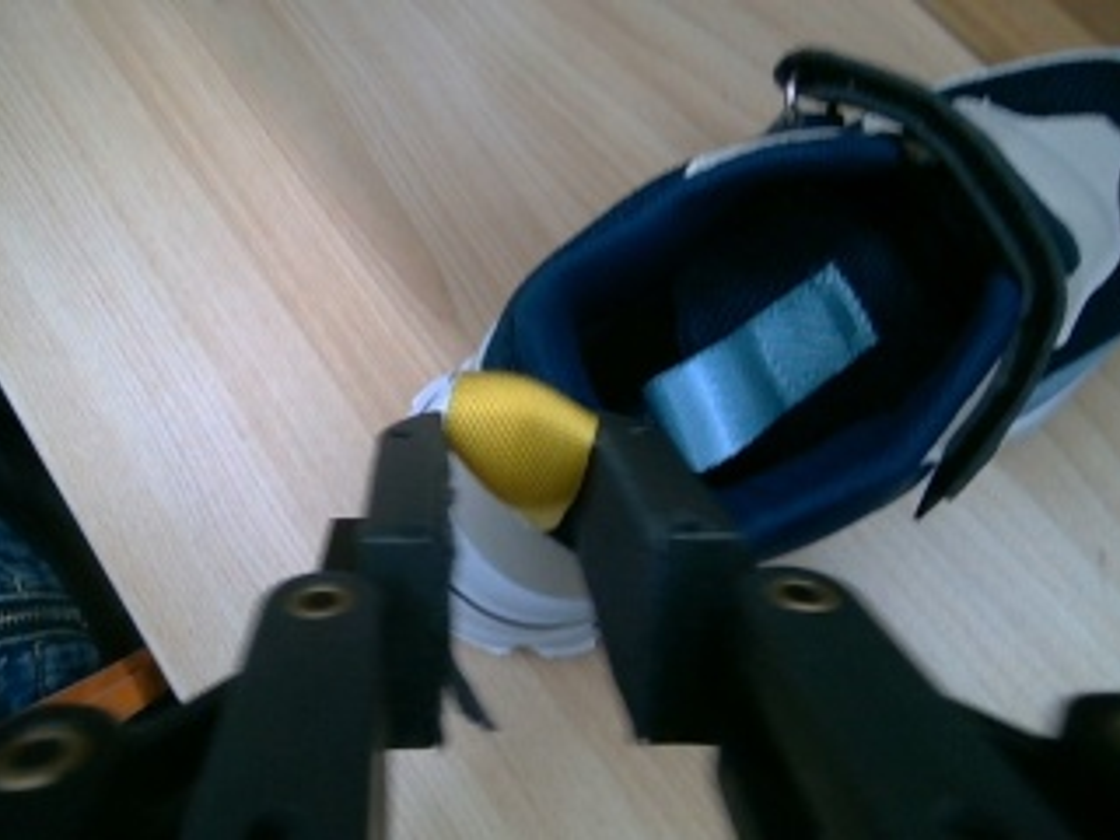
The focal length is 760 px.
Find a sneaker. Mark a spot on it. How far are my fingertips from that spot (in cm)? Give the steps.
Where the fingertips would meet: pixel (513, 464), depth ~ 11.2 cm
Sneaker: pixel (880, 218), depth ~ 16.6 cm
Forward = object depth - fingertip depth = 16.6 - 11.2 = 5.4 cm
Right of the fingertips ~ 8.5 cm
Down from the fingertips ~ -5.1 cm
Distance = sqrt(forward**2 + right**2 + down**2) = sqrt(5.4**2 + 8.5**2 + (-5.1)**2) = 11.3 cm
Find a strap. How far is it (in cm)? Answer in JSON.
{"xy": [824, 78], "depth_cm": 15.7}
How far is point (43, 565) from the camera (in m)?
0.260
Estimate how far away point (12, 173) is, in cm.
24.6
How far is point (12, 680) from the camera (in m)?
0.237
